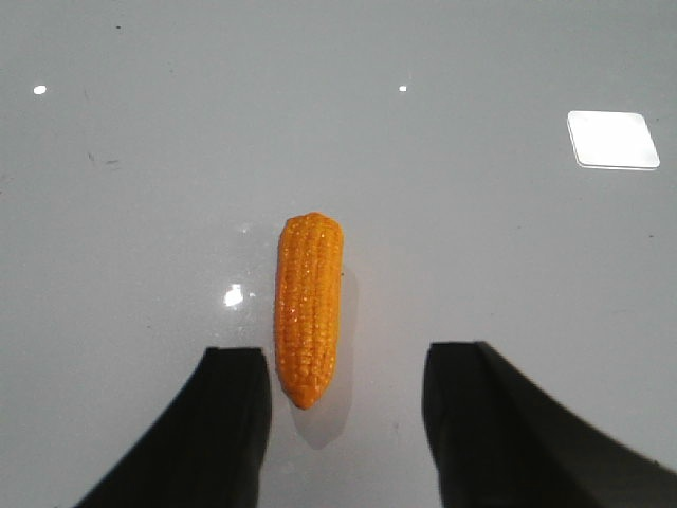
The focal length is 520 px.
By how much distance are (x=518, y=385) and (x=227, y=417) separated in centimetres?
5.1

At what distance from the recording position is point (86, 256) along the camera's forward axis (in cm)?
40.1

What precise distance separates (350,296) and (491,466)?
297mm

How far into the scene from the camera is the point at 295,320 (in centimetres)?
32.5

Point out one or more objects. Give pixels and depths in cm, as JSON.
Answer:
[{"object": "corn", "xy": [308, 305], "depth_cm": 32.9}]

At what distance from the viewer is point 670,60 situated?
545 mm

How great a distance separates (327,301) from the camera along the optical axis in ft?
1.099

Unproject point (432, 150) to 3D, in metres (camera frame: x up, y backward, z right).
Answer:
(0.082, -0.469, 0.087)

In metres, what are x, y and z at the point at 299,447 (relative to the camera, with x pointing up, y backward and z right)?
(-0.124, -0.316, -0.021)

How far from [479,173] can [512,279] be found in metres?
0.109

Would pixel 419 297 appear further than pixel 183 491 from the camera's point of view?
Yes

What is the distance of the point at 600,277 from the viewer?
386mm

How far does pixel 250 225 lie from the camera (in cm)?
41.9

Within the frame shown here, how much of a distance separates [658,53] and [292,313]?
49.5cm

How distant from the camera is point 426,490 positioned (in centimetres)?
30.1

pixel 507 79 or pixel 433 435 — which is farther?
pixel 507 79

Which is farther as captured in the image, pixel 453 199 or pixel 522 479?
pixel 453 199

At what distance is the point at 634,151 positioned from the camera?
0.464 meters
